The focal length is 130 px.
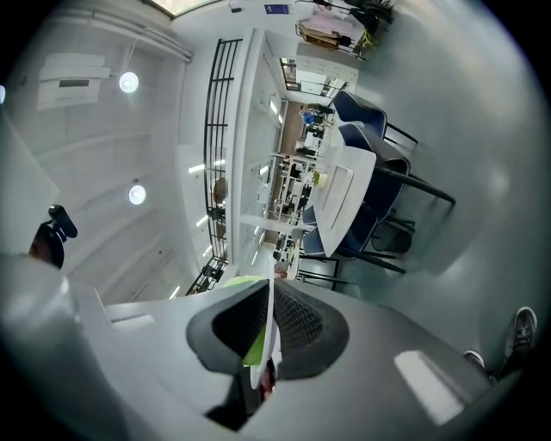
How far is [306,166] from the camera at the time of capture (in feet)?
10.97

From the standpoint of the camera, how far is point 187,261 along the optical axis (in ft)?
17.67

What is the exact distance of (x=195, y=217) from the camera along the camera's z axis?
4942 millimetres

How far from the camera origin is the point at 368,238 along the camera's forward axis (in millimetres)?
821

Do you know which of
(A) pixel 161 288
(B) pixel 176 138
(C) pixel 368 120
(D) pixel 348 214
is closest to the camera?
(D) pixel 348 214

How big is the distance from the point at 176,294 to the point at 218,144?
664.2 cm

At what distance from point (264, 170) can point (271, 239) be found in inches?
148.44

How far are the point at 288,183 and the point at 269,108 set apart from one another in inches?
125.78

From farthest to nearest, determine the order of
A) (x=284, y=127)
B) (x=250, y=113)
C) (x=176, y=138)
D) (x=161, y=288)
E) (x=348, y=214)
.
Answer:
(x=284, y=127) > (x=161, y=288) > (x=176, y=138) > (x=250, y=113) > (x=348, y=214)

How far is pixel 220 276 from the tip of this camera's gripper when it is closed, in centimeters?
627.6

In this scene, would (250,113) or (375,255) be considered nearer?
(375,255)

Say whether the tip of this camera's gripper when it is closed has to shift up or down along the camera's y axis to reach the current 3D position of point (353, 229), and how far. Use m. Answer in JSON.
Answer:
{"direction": "down", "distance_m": 0.068}

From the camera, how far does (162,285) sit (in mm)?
4141

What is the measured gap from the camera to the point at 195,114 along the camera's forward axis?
117.92 inches

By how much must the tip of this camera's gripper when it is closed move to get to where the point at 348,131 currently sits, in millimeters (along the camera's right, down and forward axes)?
(447, -553, 518)

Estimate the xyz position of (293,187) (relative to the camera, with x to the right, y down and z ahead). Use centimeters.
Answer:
(53.5, -79.3, 352.6)

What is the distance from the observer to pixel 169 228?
4.33 meters

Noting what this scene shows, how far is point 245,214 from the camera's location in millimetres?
4617

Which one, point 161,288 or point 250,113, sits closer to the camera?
point 250,113

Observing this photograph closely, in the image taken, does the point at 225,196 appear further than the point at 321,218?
Yes

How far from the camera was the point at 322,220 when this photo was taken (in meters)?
1.05

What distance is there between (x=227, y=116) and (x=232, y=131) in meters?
0.61

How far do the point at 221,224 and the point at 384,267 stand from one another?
499.1 cm

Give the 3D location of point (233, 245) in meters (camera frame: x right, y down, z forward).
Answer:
(-1.590, 1.193, 4.935)

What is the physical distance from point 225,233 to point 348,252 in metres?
4.93

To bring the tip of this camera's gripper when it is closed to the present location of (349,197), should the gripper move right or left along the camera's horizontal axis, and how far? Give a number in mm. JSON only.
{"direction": "right", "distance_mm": 410}

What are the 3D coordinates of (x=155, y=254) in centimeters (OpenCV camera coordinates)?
(-456.9, 149.5, 385.3)
